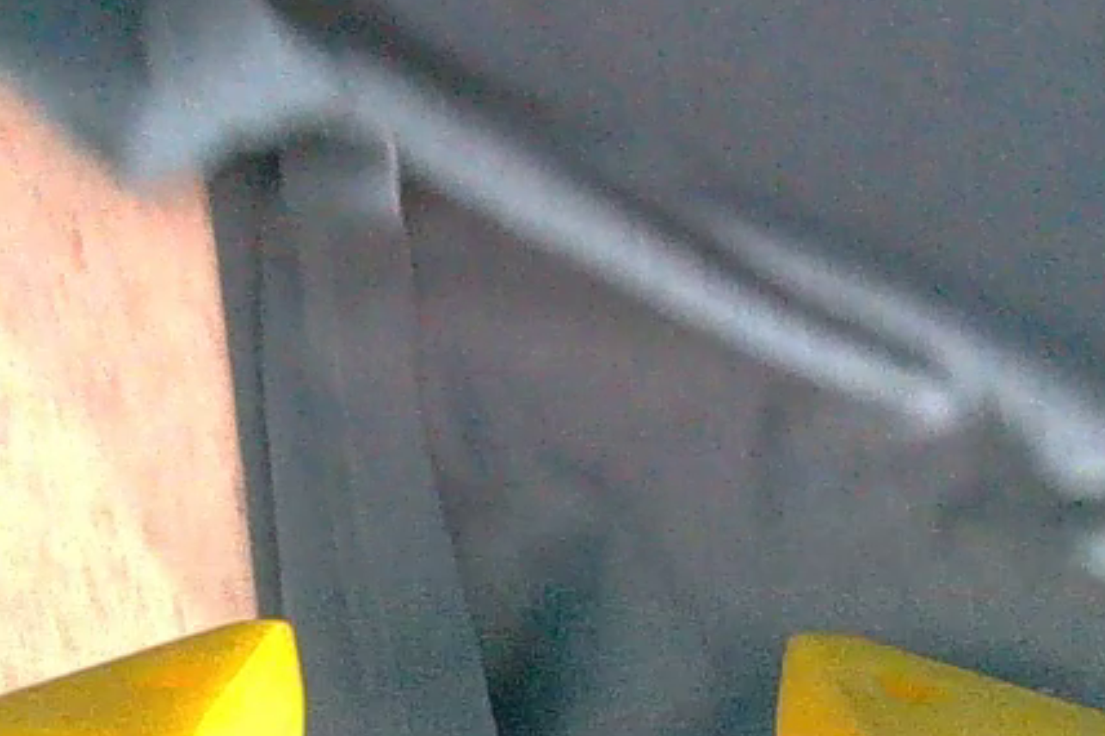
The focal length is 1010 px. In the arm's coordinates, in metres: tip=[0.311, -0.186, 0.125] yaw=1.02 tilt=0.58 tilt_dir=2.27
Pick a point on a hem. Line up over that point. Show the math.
Hem: at (331, 473)
Spot straight below the gripper: (431, 522)
Offset right in the picture ≈ -0.019 m
Offset up in the picture ≈ 0.010 m
Picture right, in the arm's axes = (cos(yaw), sin(yaw)) = (cos(1.02), sin(1.02)) = (0.523, 0.852)
Picture up, in the arm's axes = (-sin(yaw), cos(yaw)) = (-0.852, 0.523)
Move = offset right × picture right + offset up × picture up = -0.019 × (0.523, 0.852) + 0.010 × (-0.852, 0.523) = (-0.018, -0.011) m
Goal = tip + move = (0.311, -0.186) + (-0.018, -0.011) = (0.293, -0.197) m
Distance to move = √((-0.018)² + (-0.011)²) = 0.021 m
Lined up to begin with (within 0.02 m)? 0.021 ≥ 0.02, so no
